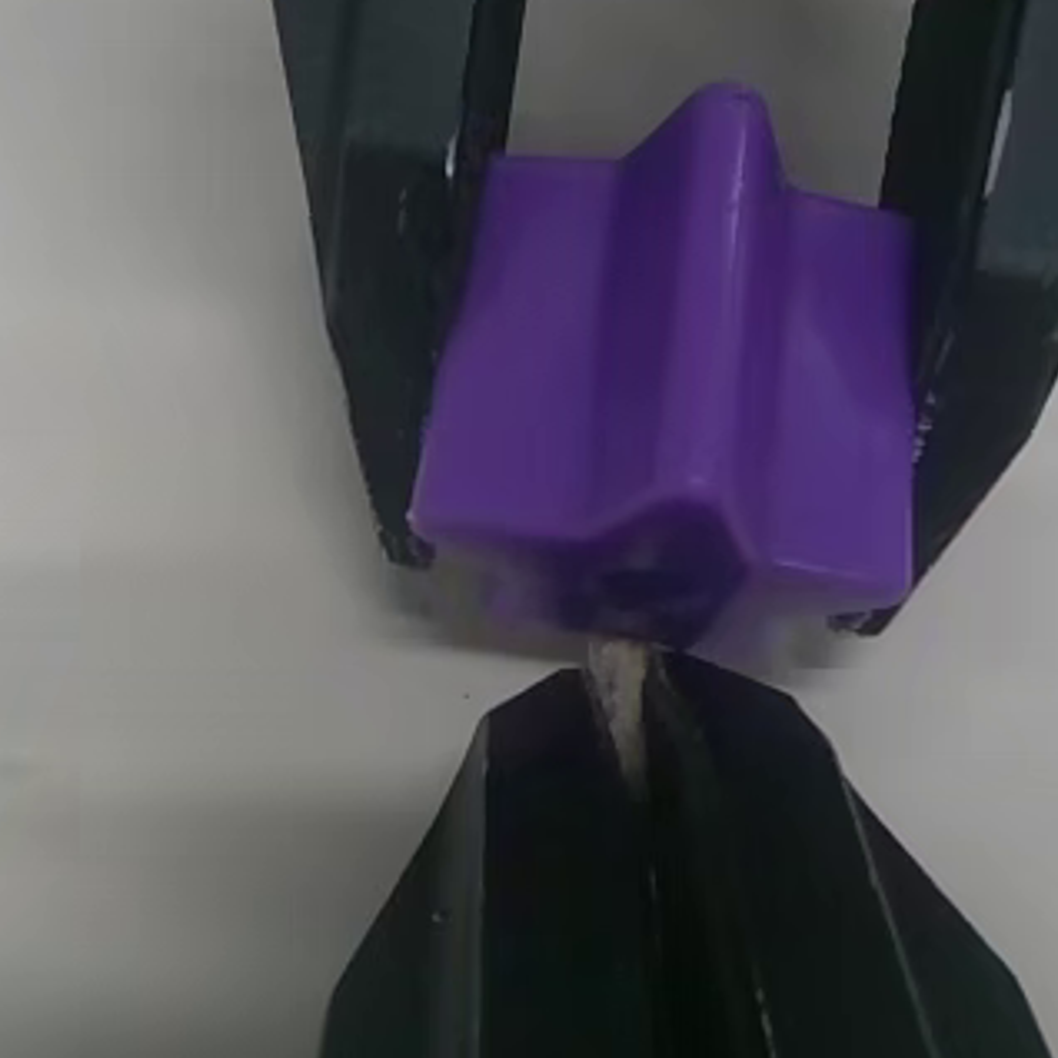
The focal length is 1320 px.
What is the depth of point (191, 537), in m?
0.11
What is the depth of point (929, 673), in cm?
10.7
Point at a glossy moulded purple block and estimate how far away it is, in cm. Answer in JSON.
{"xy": [663, 404], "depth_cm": 7.8}
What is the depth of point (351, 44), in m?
0.08
